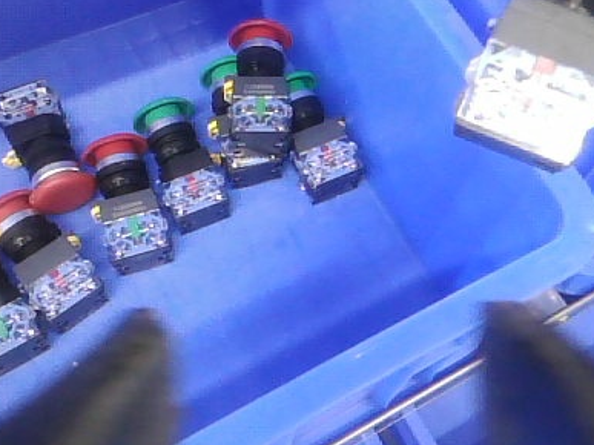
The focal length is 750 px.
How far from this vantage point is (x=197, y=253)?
1.475 ft

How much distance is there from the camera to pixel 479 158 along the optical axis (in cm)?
33.9

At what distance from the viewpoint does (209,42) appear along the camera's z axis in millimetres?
515

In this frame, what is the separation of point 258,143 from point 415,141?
0.093 meters

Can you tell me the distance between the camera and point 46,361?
41.9cm

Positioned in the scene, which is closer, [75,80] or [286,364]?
[286,364]

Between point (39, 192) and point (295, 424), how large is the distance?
0.239 m

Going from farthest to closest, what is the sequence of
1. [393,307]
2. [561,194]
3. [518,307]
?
[393,307], [561,194], [518,307]

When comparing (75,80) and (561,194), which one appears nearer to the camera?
(561,194)

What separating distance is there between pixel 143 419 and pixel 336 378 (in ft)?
0.577

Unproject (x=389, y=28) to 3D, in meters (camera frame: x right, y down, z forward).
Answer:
(0.045, -0.096, 0.365)

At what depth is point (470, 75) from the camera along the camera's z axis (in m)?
0.198

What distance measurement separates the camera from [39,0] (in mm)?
465

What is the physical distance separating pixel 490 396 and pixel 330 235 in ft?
1.119

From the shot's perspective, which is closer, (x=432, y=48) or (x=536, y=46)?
(x=536, y=46)

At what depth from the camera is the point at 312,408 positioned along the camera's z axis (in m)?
0.259

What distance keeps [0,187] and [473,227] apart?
280mm

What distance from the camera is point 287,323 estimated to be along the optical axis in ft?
1.430

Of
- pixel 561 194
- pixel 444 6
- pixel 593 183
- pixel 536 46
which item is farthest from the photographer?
pixel 593 183

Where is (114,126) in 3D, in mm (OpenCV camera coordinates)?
(-117, -62, 484)

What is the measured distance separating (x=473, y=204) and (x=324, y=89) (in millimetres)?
149

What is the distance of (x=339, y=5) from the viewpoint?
15.87 inches

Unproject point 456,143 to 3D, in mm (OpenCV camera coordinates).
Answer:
(75, -37, 352)
